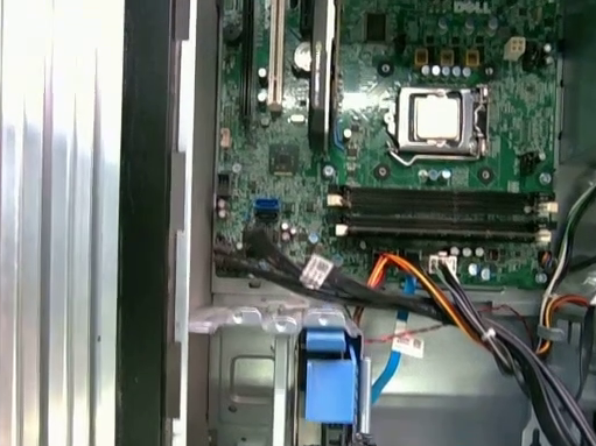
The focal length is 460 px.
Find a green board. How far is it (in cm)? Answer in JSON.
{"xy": [437, 28], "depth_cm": 33.0}
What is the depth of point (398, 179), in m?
0.333
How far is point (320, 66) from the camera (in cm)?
26.3
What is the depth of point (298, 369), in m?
0.201
